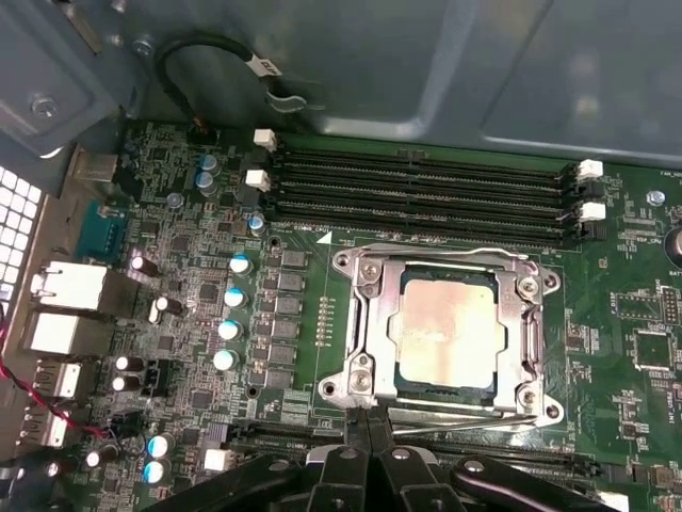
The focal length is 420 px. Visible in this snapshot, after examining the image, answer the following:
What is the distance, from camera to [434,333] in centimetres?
17.6

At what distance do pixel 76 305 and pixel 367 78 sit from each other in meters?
0.14

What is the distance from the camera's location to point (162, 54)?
15.5 centimetres

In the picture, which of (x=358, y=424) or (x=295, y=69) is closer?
(x=358, y=424)

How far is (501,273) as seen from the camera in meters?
0.18

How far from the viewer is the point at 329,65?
16.8 centimetres

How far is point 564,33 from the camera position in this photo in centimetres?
13.7

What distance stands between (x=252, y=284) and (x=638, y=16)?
167 mm

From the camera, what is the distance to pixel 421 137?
20.4cm

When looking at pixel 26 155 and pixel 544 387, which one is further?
pixel 544 387

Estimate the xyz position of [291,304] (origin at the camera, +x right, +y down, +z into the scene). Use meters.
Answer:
(-0.020, 0.019, 0.181)

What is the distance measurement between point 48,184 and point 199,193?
0.06m

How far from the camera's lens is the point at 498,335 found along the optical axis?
0.18m

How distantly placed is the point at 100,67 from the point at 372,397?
15.8cm

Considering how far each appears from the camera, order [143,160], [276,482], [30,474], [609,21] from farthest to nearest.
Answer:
1. [143,160]
2. [30,474]
3. [609,21]
4. [276,482]

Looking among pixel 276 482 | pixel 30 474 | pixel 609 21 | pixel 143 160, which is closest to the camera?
pixel 276 482

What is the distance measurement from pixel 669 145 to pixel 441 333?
0.450ft

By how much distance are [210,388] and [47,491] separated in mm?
71

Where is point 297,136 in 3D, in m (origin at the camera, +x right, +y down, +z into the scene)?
(-0.020, -0.061, 0.209)

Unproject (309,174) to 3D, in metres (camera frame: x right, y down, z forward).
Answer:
(-0.014, -0.040, 0.199)

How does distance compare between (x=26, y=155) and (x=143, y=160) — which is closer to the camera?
(x=26, y=155)

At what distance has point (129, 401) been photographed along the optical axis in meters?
0.18

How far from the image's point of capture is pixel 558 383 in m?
0.18
